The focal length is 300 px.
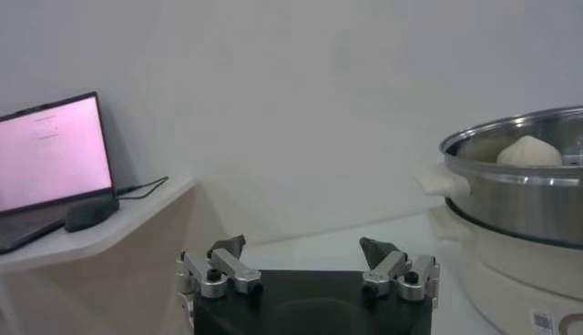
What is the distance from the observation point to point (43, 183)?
27.76 inches

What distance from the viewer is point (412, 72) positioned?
63.0 centimetres

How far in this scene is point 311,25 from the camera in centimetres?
62.6

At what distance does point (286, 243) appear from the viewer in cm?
72.6

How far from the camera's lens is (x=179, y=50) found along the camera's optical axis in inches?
26.05

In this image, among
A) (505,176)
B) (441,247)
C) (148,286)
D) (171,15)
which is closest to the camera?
(505,176)

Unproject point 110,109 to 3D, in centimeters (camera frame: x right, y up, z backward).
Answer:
(-43.3, 14.0, -70.7)

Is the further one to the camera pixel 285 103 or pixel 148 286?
pixel 148 286

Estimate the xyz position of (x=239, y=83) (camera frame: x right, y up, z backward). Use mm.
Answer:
(-120, 190, -668)

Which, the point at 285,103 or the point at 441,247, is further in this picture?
the point at 285,103

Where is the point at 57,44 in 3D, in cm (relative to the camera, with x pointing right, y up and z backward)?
(-54.0, 28.6, -68.1)

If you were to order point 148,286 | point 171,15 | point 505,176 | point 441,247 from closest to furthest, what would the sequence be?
point 505,176
point 441,247
point 171,15
point 148,286

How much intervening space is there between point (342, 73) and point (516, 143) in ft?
1.138

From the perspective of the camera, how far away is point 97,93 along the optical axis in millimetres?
681

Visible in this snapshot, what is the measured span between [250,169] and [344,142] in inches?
9.05

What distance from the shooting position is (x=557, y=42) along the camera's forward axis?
23.13 inches

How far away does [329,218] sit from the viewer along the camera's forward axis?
2.376 ft

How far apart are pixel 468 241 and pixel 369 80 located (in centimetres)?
40.1

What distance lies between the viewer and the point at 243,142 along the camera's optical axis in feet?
2.291

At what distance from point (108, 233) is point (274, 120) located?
0.391 meters

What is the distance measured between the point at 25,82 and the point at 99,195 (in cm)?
33.1

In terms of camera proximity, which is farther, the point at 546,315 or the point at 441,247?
the point at 441,247

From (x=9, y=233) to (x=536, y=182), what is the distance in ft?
2.572
